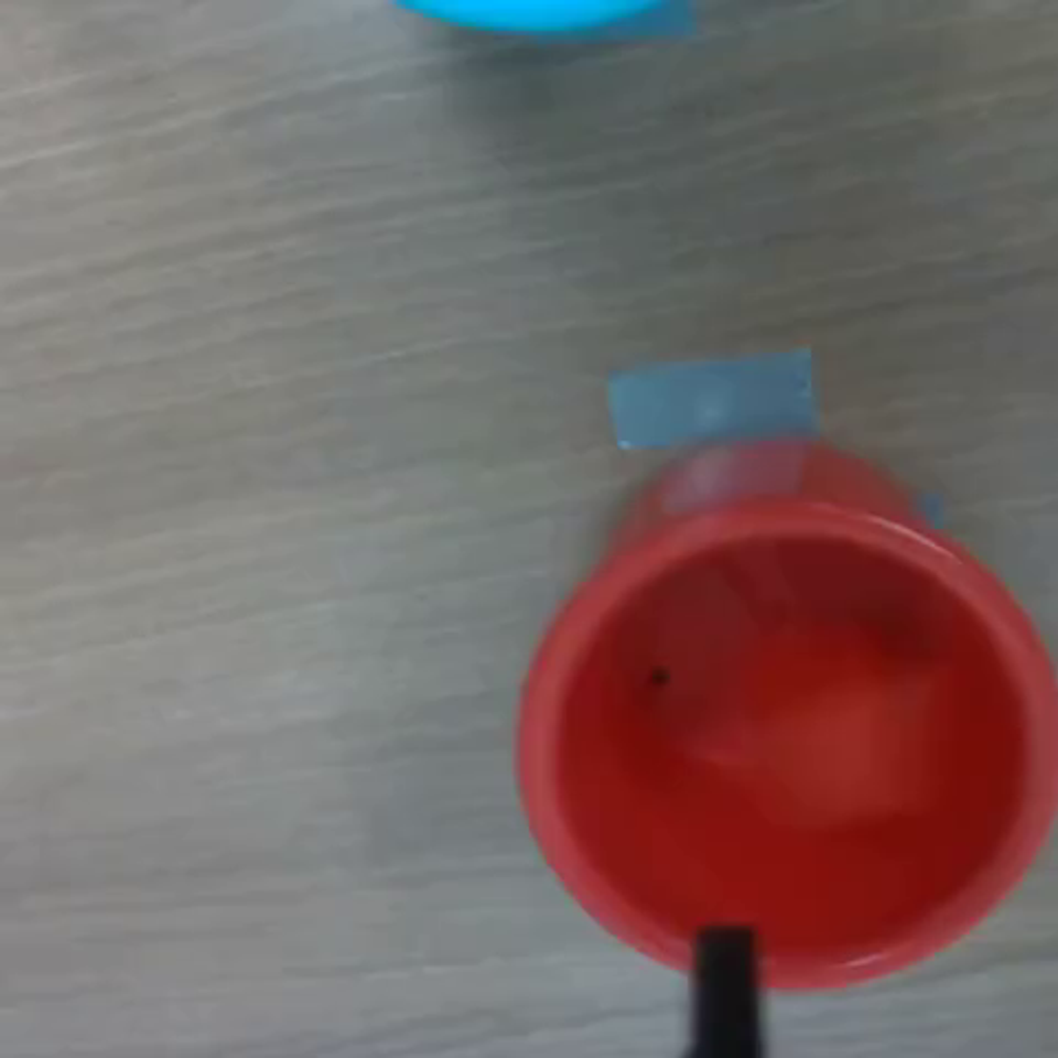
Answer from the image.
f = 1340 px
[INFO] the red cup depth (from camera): 0.291 m
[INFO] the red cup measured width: 0.090 m
